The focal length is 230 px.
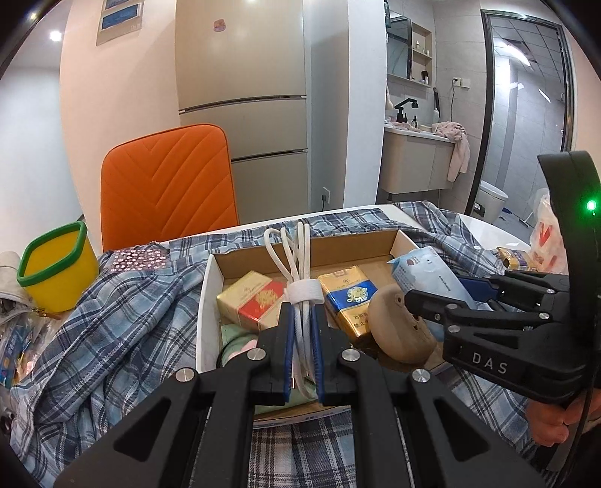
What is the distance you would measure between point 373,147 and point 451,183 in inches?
35.30

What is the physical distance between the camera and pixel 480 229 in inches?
15.07

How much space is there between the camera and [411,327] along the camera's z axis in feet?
0.559

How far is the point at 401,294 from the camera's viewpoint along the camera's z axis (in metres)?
0.188

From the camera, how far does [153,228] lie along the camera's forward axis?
0.428 metres

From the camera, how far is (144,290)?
22.8 cm

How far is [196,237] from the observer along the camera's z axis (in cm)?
34.1

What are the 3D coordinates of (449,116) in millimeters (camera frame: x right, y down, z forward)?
(1286, -1148, 1423)

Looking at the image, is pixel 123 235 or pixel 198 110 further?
pixel 198 110

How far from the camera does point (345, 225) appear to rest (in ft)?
1.196

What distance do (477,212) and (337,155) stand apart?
1.662 meters

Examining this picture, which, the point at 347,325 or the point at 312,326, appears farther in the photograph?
the point at 347,325

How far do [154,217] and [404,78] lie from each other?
6.188ft

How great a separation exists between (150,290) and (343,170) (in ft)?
3.758

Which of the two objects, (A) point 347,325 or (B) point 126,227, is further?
(B) point 126,227

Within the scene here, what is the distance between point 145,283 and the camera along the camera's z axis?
0.787ft

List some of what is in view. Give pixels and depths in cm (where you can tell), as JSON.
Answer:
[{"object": "white cable", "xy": [297, 270]}, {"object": "gold packet", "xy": [349, 300], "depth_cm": 21.8}]

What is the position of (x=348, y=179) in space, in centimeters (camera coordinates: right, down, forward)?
(26.9, -38.6, 119.6)
